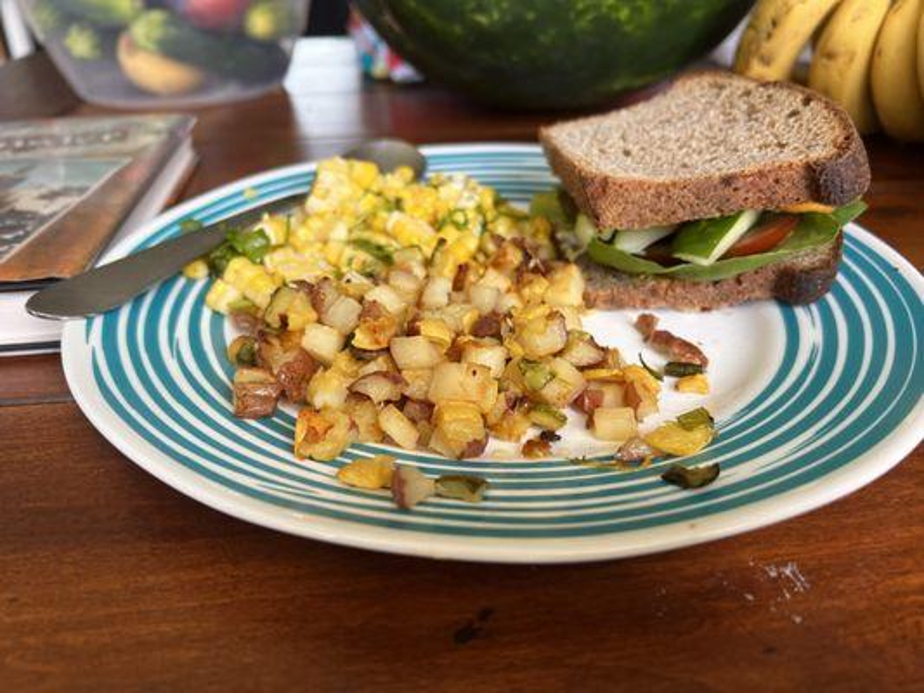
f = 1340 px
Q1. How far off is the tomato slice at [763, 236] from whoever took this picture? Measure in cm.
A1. 46.8 cm.

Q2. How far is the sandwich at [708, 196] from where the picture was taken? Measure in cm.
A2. 46.1 cm.

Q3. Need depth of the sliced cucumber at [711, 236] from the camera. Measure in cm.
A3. 46.1 cm.

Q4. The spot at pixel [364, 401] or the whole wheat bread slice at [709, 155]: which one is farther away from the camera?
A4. The whole wheat bread slice at [709, 155].

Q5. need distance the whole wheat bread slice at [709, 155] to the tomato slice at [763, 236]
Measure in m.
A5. 0.037 m.

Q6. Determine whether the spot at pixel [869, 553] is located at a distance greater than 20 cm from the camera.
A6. Yes.

